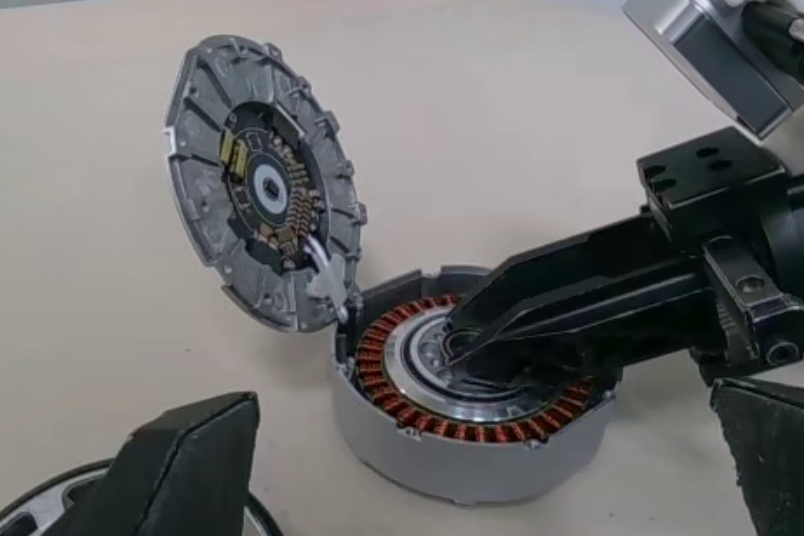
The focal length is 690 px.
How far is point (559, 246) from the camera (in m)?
0.20
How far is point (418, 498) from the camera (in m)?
0.19
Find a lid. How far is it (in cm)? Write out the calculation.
Location: (260, 169)
Edge pixels: (213, 36), (314, 329)
Apparent span = sqrt((314 - 213)**2 + (329 - 36)**2) = 310 px
Physical span ~ 8.4 cm
Distance = focal length * physical span / apparent span = 690 * 8.4 / 310 = 18.7 cm
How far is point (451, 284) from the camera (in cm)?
23.6
